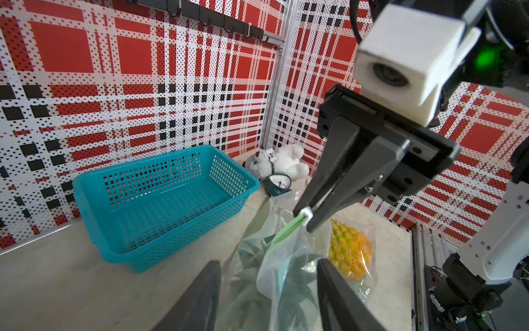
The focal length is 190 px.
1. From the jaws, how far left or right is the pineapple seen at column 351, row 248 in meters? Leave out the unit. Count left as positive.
-0.188
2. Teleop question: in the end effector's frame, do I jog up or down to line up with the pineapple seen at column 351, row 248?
down
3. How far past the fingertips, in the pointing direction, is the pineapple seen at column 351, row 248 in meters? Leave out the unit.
0.227
